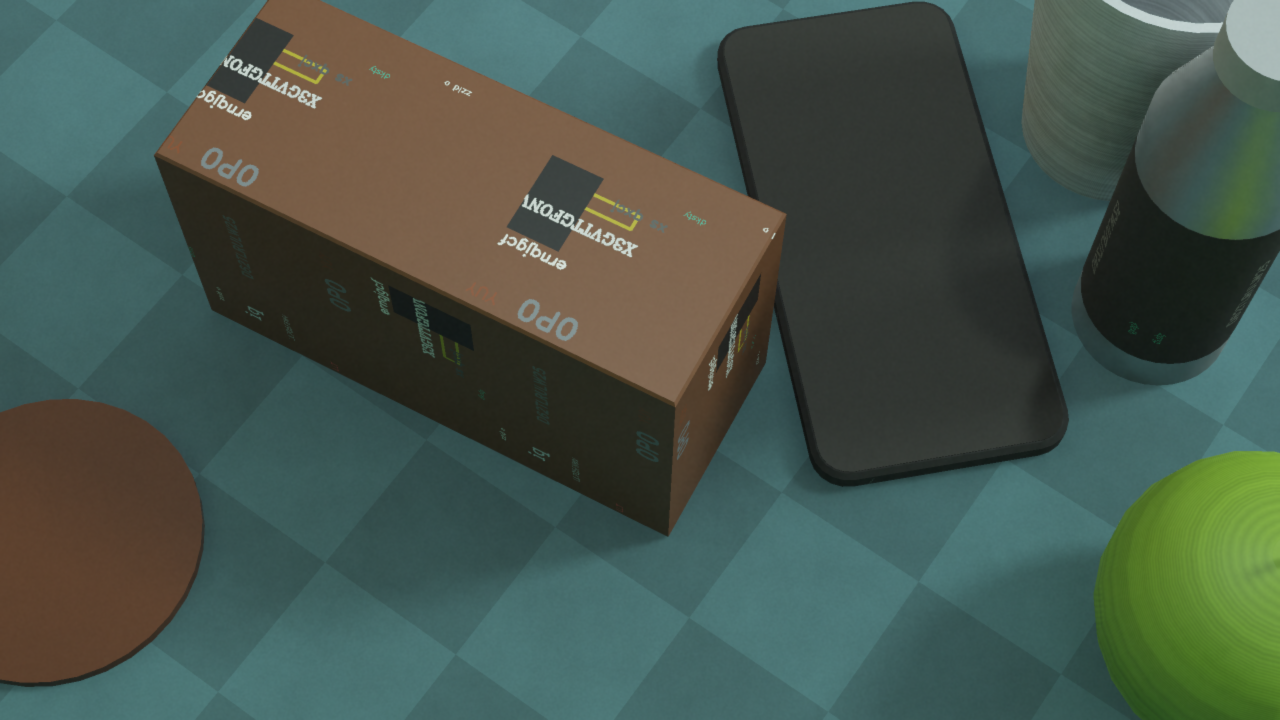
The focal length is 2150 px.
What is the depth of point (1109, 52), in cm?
59.1
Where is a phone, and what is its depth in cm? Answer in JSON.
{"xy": [890, 246], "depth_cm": 65.4}
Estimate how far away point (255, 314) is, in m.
0.64
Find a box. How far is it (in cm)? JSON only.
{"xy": [476, 254], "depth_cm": 55.7}
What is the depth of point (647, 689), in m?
0.60
